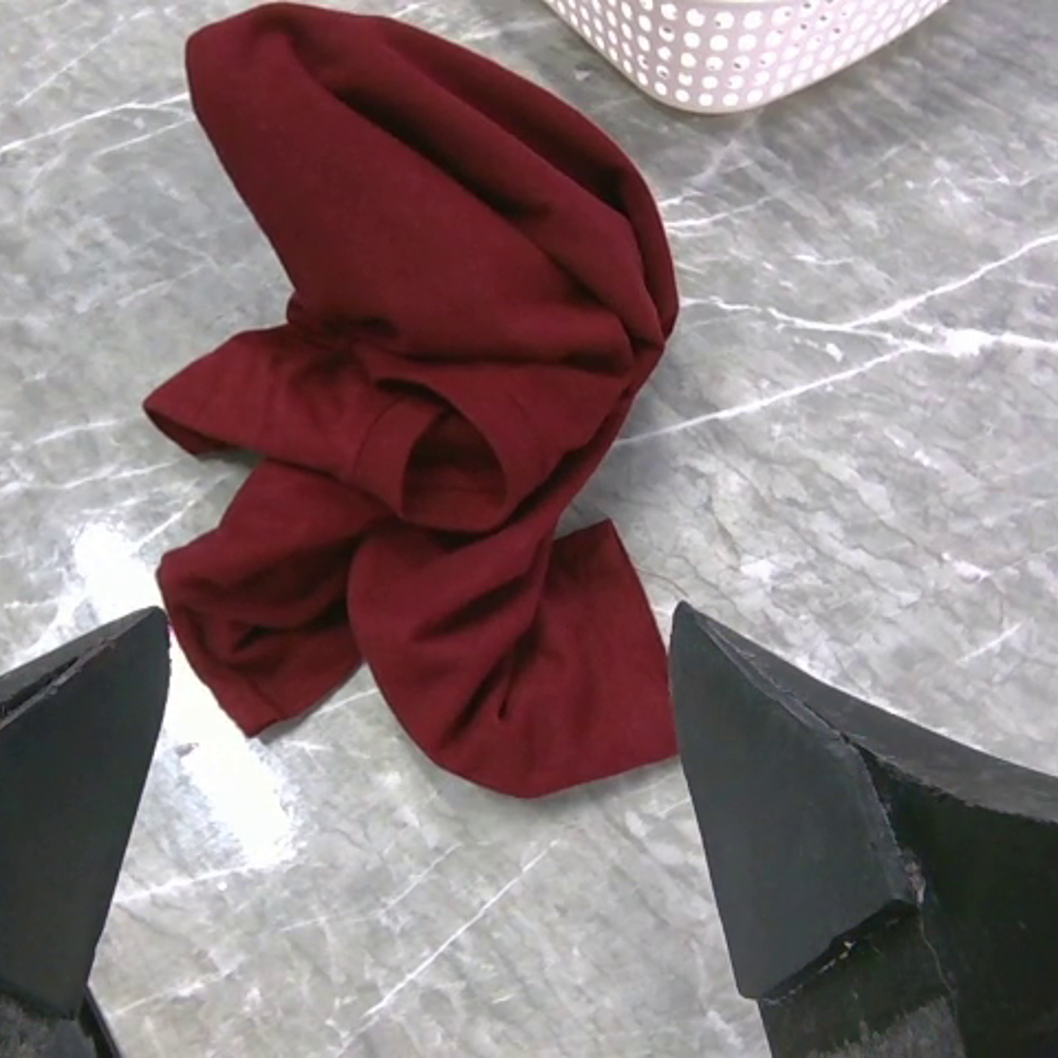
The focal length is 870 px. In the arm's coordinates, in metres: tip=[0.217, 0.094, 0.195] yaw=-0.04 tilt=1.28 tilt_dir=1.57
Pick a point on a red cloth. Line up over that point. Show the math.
Red cloth: at (468, 241)
Spot straight below the gripper: (491, 763)
Gap right in the picture: about 0.001 m
Gap up in the picture: about 0.155 m
Picture right, in the arm's axes = (cos(yaw), sin(yaw)) = (cos(-0.04), sin(-0.04)) = (0.999, -0.040)
Picture up, in the arm's axes = (-sin(yaw), cos(yaw)) = (0.040, 0.999)
Move = gap right * picture right + gap up * picture up = 0.001 * (0.999, -0.040) + 0.155 * (0.040, 0.999) = (0.007, 0.155) m
Goal = tip + move = (0.217, 0.094) + (0.007, 0.155) = (0.224, 0.249) m
Length of the move = sqrt(0.007^2 + 0.155^2) = 0.155 m
Lined up before the move (within 0.02 m)? 0.155 >= 0.02, so no
